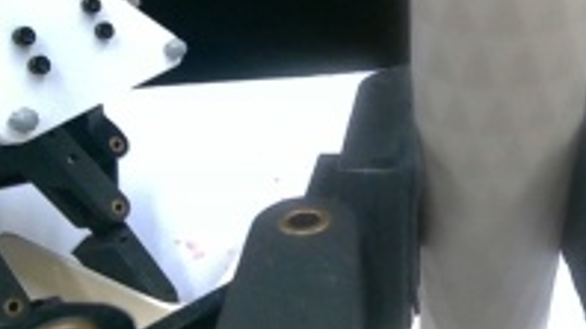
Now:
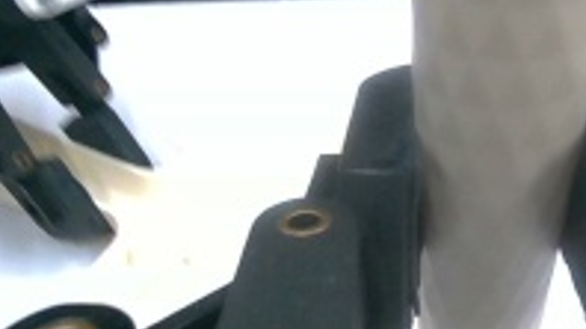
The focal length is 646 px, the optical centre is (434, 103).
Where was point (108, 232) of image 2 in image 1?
out of view
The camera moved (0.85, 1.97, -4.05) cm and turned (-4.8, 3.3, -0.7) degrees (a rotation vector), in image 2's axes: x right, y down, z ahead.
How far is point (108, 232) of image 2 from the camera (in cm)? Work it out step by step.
Same point in image 1: out of view, so can't triangulate
Depth ≈ 25.5 cm
